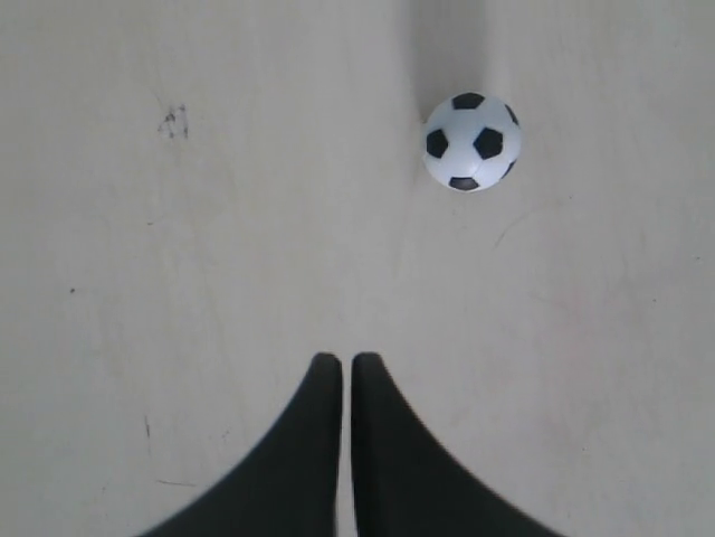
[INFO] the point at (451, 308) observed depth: 9 in
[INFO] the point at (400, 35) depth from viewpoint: 8 in
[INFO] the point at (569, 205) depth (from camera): 9 in
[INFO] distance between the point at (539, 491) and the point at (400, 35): 8 in
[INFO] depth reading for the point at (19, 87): 8 in
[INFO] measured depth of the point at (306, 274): 8 in
